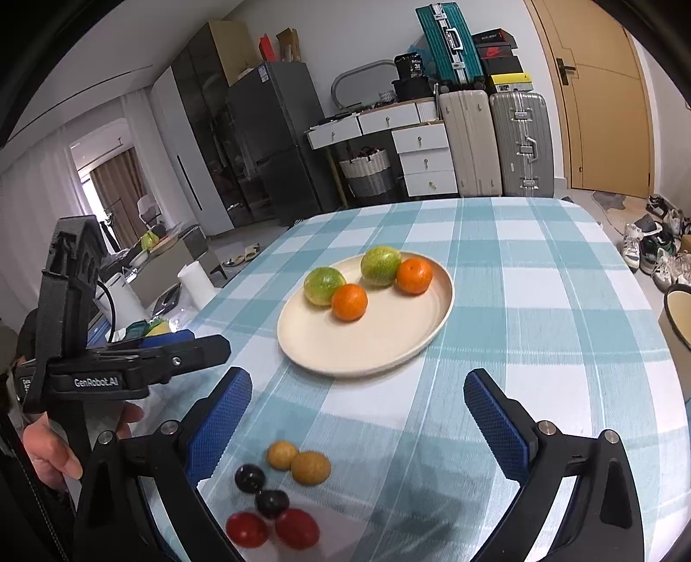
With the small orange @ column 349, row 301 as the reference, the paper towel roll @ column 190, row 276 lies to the left in the picture.
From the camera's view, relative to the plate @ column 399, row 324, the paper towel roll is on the left.
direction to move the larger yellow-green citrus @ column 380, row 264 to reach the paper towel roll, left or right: left
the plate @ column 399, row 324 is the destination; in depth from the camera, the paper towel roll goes closer
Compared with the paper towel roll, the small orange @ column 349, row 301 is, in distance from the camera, closer.
